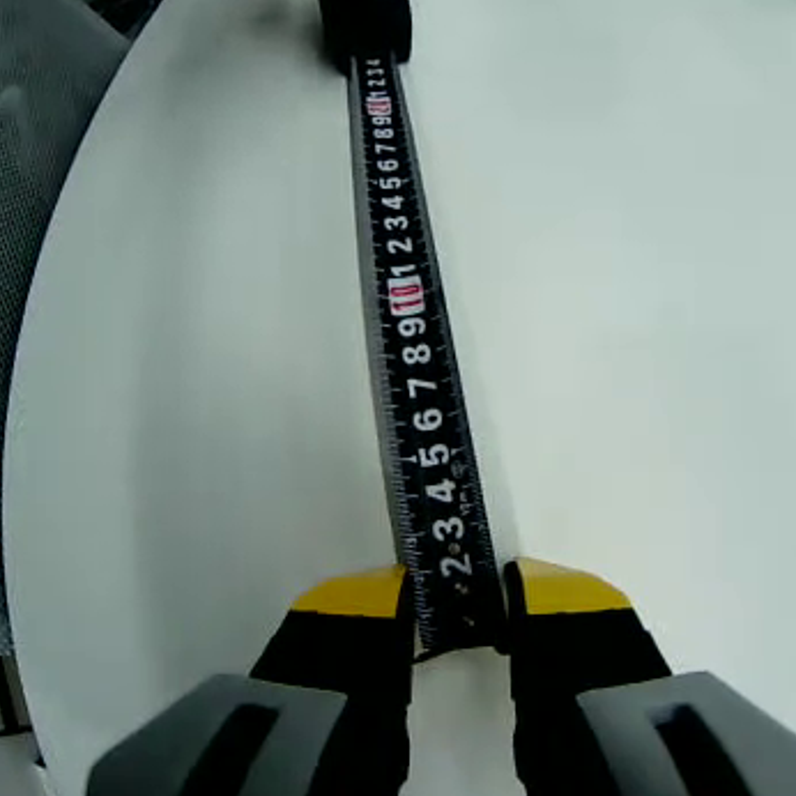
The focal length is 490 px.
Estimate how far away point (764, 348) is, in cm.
14.7
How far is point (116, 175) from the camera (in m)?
0.211
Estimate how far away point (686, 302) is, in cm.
15.7
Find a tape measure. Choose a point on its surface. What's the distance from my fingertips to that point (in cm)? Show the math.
Where the fingertips would meet: at (462, 560), depth ≈ 12.5 cm
Tape measure: at (431, 468), depth ≈ 13.1 cm
Forward = object depth - fingertip depth = 13.1 - 12.5 = 0.6 cm
Right of the fingertips ≈ -0.9 cm
Down from the fingertips ≈ -2.6 cm
Total distance = √(forward² + right² + down²) = √(0.6² + (-0.9)² + (-2.6)²) = 2.8 cm
